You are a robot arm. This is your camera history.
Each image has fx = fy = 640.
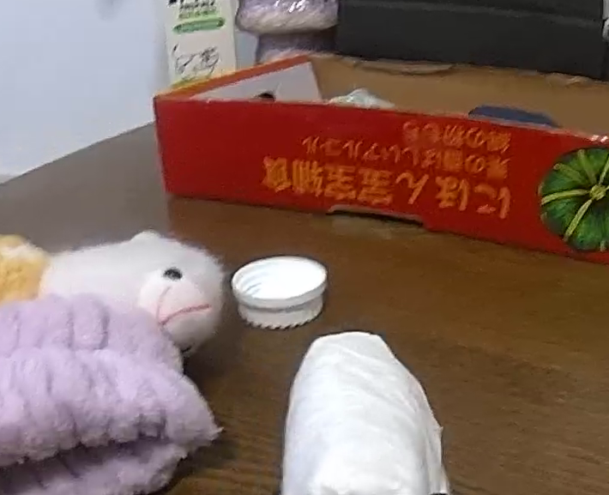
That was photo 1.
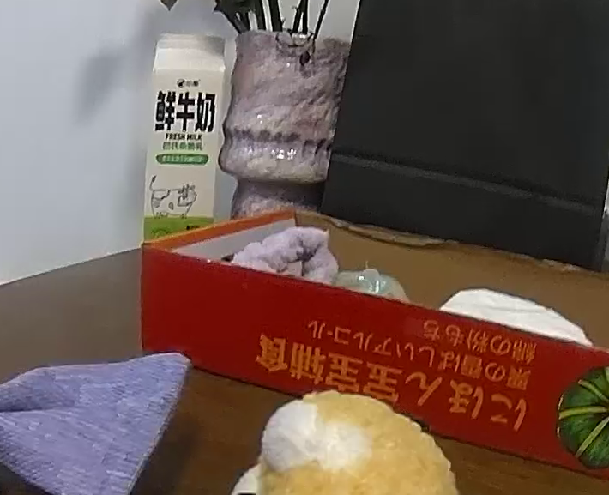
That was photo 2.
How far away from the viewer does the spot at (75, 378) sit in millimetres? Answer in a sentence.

The camera is 251 mm from the spot at (75, 378).

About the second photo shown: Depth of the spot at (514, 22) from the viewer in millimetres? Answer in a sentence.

It's roughly 511 mm from the lens.

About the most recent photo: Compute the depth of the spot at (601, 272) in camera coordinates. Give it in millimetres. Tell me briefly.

Approximately 518 mm.

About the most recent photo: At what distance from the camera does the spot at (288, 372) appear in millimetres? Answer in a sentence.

The depth is 362 mm.

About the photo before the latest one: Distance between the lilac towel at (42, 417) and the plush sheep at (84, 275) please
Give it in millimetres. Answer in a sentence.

I get 71 mm.

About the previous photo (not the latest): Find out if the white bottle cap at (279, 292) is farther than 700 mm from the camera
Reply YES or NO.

NO.

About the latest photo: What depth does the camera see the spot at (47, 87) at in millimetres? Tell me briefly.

Roughly 914 mm from the viewpoint.

